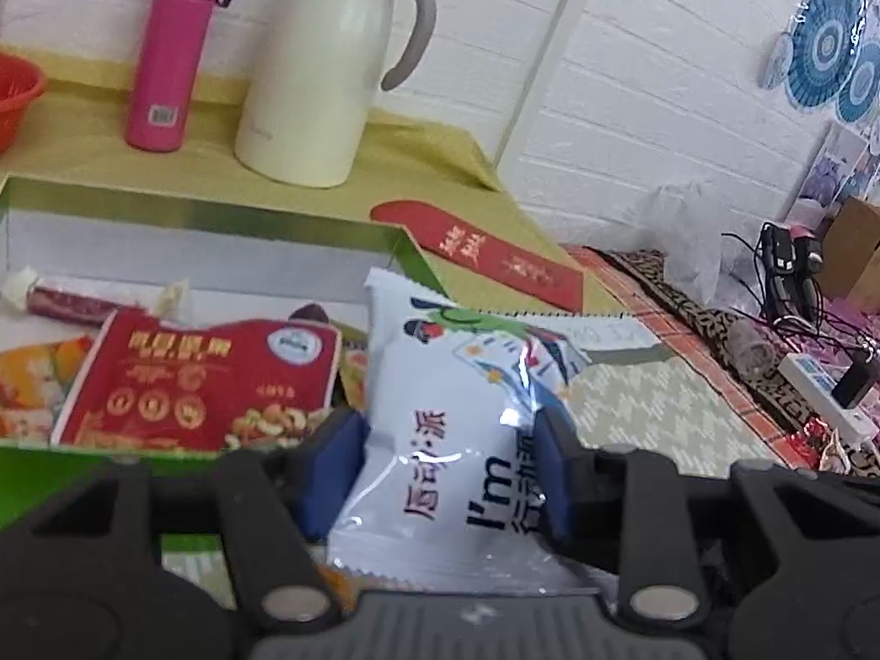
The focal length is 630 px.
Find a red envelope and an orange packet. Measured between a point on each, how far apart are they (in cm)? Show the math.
Red envelope: at (481, 256), depth ≈ 62.0 cm
Orange packet: at (18, 391), depth ≈ 22.6 cm
Gap across the image ≈ 22.2 cm
Depth gap = 62.0 − 22.6 = 39.4 cm
Distance = √(gap across the image² + depth gap²) = √(22.2² + 39.4²) = 45.2 cm
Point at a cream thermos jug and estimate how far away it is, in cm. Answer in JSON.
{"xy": [330, 62], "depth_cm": 56.6}
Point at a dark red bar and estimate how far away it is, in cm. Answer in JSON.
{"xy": [68, 303], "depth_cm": 31.1}
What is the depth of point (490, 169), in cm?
85.8
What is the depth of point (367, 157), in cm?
74.2
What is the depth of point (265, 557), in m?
0.066
